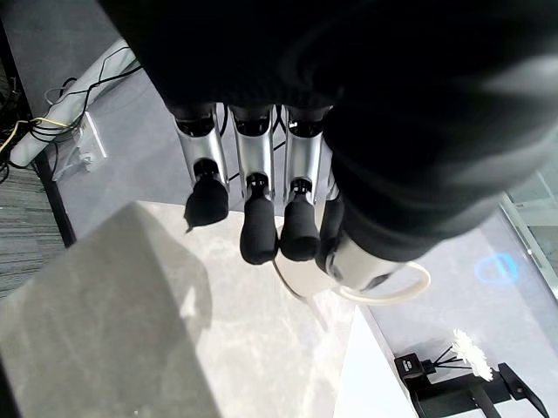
The surface at (187, 232) closer than the surface at (20, 72)? Write 1 for yes and 0 for no.
1
What's the distance between the surface at (154, 326) and the surface at (117, 247) (m)? A rough figure will do. Tell me briefly.
About 0.05 m.
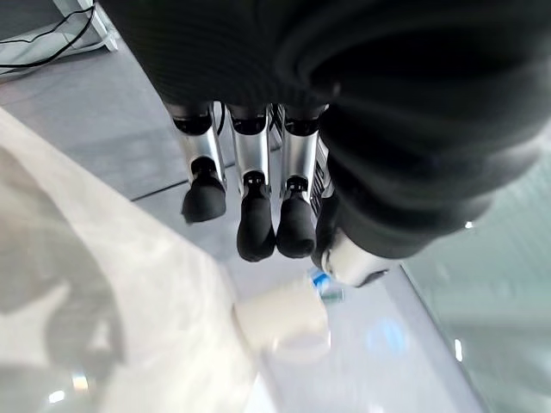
The surface at (36, 347) closer than the surface at (31, 93)? Write 1 for yes and 0 for no.
1
What's the distance between the surface at (411, 250) and the surface at (31, 93) (m)? A rough figure will do. Tell me briefly.
About 0.83 m.
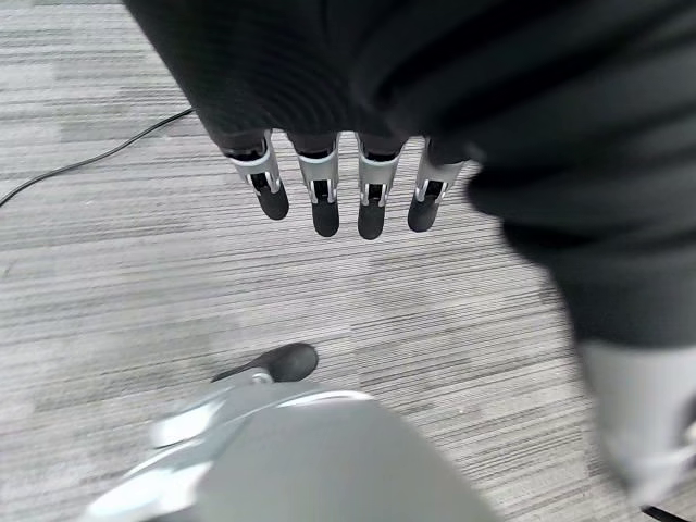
What's the distance between the surface at (21, 220) and the surface at (222, 194) (m)? A rough figure will do. Tell me briefly.
About 0.31 m.
